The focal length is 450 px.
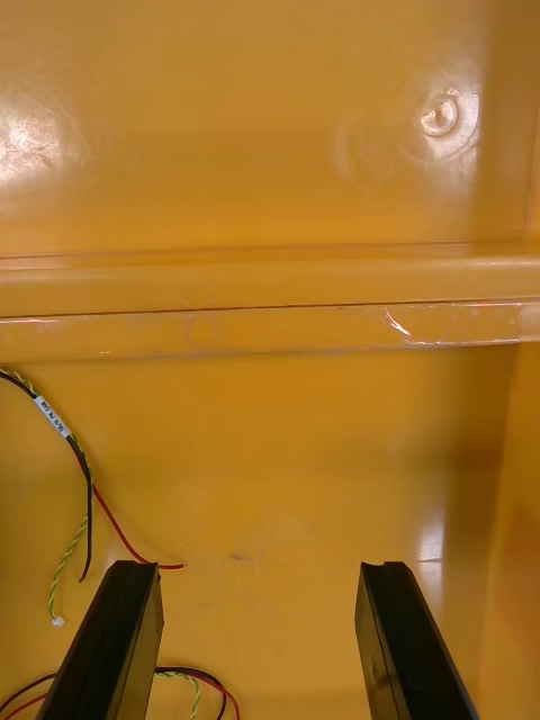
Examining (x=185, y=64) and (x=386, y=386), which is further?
(x=386, y=386)

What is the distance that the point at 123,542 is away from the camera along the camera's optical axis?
240 millimetres

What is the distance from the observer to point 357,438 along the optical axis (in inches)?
9.13

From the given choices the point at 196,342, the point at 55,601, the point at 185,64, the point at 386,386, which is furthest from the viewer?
the point at 55,601

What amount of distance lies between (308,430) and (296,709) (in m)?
0.186

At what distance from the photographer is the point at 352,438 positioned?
232mm

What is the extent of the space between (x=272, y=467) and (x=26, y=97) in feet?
0.672

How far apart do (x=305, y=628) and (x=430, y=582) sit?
7.8 centimetres

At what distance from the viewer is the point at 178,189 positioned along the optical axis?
7.84 inches

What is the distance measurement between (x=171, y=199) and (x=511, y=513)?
9.33 inches

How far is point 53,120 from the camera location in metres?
0.190

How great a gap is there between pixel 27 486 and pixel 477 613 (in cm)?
26.8

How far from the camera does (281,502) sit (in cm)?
23.9

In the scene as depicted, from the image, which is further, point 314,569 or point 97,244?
point 314,569

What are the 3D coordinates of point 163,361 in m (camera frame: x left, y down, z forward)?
(0.047, 0.001, 0.218)

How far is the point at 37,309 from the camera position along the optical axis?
0.482 feet

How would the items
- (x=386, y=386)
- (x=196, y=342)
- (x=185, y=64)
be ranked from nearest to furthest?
(x=196, y=342) → (x=185, y=64) → (x=386, y=386)

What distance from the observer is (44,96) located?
188mm

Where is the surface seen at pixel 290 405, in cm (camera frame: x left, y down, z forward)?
(-1.5, 2.3, 22.6)

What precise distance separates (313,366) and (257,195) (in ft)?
0.280

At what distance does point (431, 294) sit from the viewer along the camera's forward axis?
150 millimetres

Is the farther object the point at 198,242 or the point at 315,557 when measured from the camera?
the point at 315,557

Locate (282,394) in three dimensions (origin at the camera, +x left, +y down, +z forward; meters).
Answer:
(-0.011, 0.017, 0.224)
